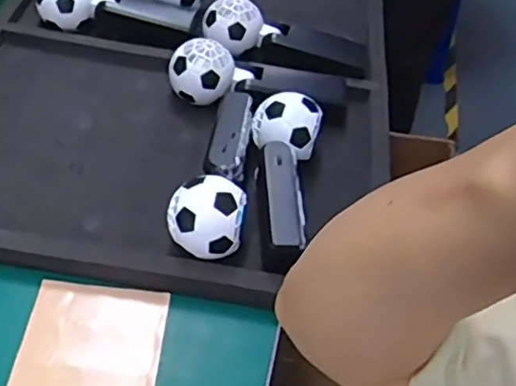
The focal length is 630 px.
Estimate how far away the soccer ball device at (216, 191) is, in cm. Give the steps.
Endpoints: (232, 90), (206, 260)
Physical size ≈ 14.4 cm
Size in pixels = √((232 - 206)² + (260 - 90)²) = 172 px
Depth = focal length · physical size / size in pixels = 630 · 14.4 / 172 = 52.7 cm
